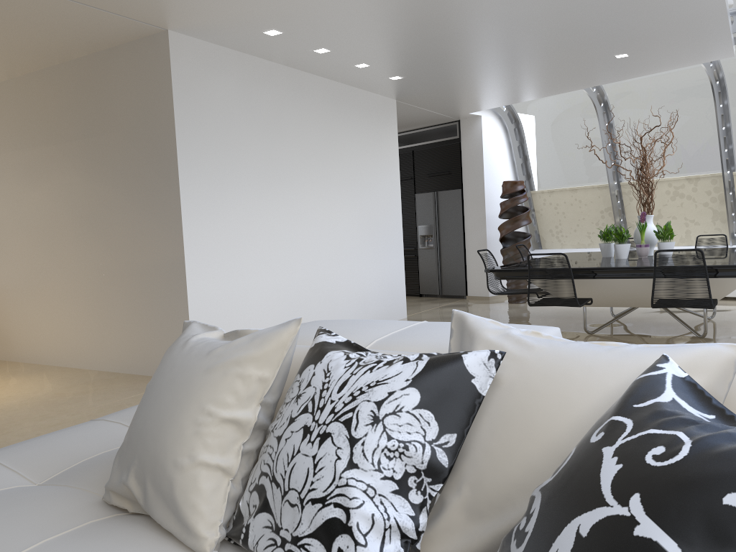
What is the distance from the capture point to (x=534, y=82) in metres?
7.83

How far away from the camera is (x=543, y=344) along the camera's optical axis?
4.31ft

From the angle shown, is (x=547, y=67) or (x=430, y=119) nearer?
(x=547, y=67)

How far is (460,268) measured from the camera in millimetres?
10476

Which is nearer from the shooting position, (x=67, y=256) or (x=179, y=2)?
(x=179, y=2)

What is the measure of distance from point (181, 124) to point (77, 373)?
2555 mm

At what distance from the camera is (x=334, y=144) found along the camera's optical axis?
720 cm

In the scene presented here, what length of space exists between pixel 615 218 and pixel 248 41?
641 cm

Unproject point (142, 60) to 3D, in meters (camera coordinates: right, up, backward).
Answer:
(-1.90, 1.82, -5.38)

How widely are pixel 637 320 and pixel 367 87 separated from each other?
416cm

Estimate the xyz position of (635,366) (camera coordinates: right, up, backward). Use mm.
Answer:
(506, -172, -1204)

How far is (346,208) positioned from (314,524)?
20.7 ft

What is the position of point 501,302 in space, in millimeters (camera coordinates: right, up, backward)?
(2028, -410, -9696)

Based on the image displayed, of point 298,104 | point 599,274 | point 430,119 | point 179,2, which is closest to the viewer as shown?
point 179,2

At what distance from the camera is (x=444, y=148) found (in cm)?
1051

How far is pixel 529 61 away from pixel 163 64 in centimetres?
379

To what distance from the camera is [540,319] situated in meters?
7.79

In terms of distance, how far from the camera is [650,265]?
5.39 metres

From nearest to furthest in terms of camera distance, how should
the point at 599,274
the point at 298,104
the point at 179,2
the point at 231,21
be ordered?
the point at 179,2, the point at 231,21, the point at 599,274, the point at 298,104

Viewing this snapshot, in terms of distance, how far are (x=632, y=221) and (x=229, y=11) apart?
7.17 metres

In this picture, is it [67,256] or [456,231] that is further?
[456,231]

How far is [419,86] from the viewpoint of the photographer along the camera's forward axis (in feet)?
25.4

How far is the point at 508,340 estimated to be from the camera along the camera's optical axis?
136cm
